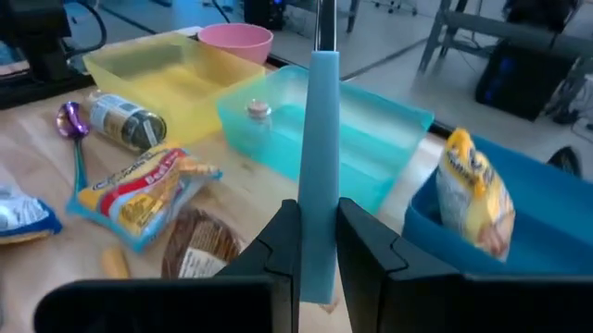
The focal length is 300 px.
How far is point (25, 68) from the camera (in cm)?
54.0
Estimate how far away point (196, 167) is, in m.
0.320
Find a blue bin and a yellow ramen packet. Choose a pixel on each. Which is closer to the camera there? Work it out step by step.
Blue bin: pixel (550, 194), depth: about 35.4 cm
Yellow ramen packet: pixel (474, 198), depth: about 27.8 cm
Depths: 27.8 < 35.4
Closer: yellow ramen packet
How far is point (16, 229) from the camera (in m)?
0.273
